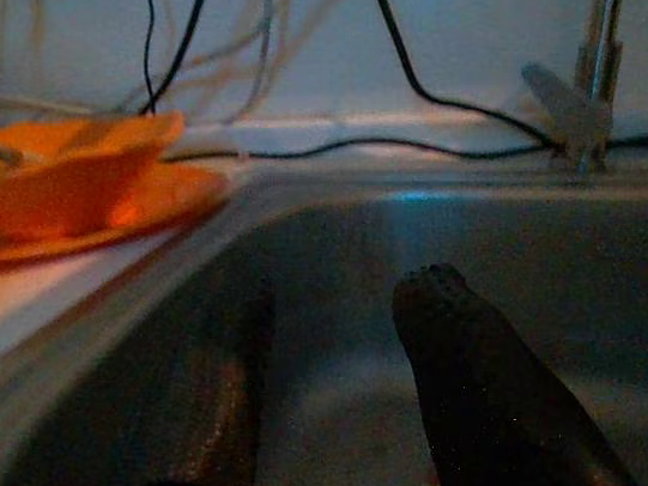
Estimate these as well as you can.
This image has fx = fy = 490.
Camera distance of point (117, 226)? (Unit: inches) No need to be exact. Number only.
12
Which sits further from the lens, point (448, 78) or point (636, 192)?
point (448, 78)
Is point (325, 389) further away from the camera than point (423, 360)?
Yes.
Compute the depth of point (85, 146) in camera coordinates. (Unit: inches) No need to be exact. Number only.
15
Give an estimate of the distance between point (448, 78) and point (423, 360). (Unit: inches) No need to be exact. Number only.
14
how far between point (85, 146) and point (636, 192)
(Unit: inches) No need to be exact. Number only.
16
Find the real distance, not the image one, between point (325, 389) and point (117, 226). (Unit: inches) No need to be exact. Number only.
8
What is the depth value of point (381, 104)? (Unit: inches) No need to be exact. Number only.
17
